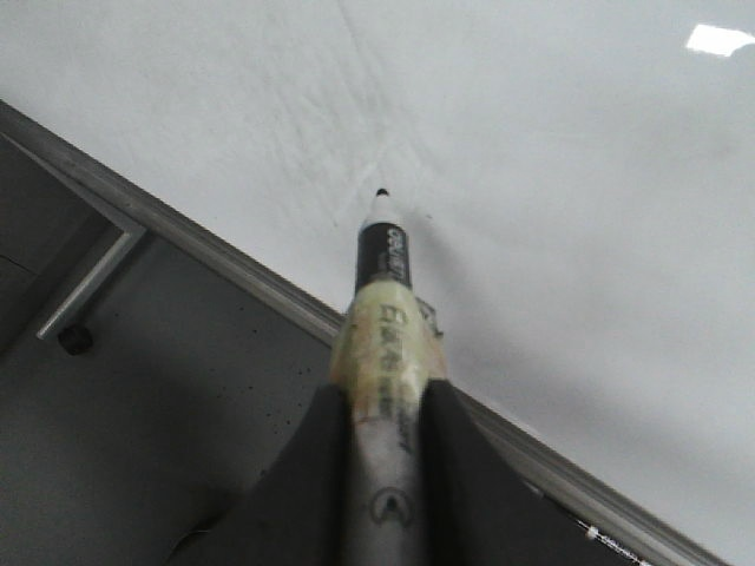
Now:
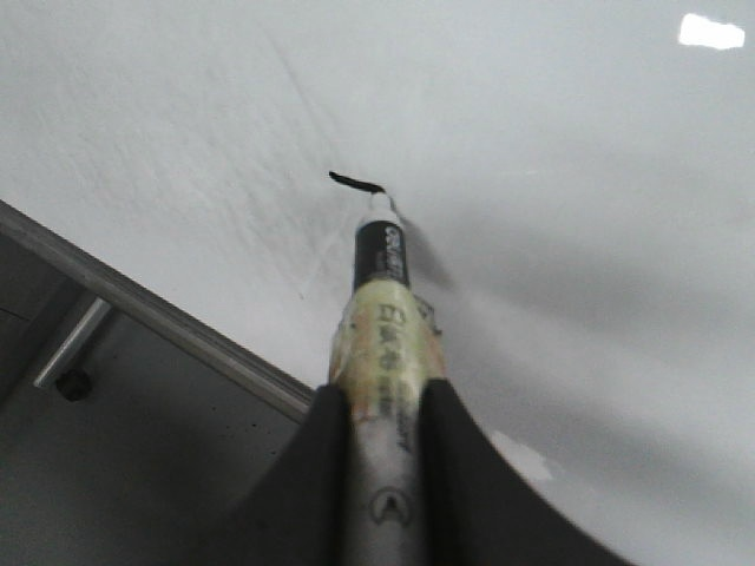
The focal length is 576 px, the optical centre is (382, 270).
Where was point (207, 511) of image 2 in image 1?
[200, 467]
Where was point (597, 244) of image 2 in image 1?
[603, 175]
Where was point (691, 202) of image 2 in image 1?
[684, 137]
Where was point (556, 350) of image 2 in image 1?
[560, 271]
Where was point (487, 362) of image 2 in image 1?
[499, 283]
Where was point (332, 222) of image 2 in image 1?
[370, 155]
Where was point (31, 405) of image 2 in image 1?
[32, 357]
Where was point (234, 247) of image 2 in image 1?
[277, 178]
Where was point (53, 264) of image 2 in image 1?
[100, 193]
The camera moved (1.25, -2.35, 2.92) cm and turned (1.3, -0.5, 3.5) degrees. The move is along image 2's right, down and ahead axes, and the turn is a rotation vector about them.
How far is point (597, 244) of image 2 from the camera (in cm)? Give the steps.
Match in image 1: (603, 175)
Lens distortion: small
Without the rotation = (603, 175) rotated by (-1.3, 0.5, -3.5) degrees = (602, 175)
Parallax in y = 175 - 244 = -69 px
Pixels from centre = 175 - 270 = -95 px
Depth = (focal length * move down - pixels from centre * move ahead) / parallax = (576 * (-2.35) - (-95) * 2.92) / (-69) = (-1353.6 - (-277.4)) / (-69) = -1076.2 / (-69) = 15.6 cm
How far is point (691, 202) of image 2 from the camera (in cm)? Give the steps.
Match in image 1: (684, 137)
Lens distortion: small
Without the rotation = (684, 137) rotated by (-1.3, 0.5, -3.5) degrees = (681, 132)
Parallax in y = 132 - 202 = -70 px
Pixels from centre = 132 - 270 = -138 px
Depth = (focal length * move down - pixels from centre * move ahead) / parallax = (576 * (-2.35) - (-138) * 2.92) / (-70) = (-1353.6 - (-402.96)) / (-70) = -950.64 / (-70) = 13.6 cm
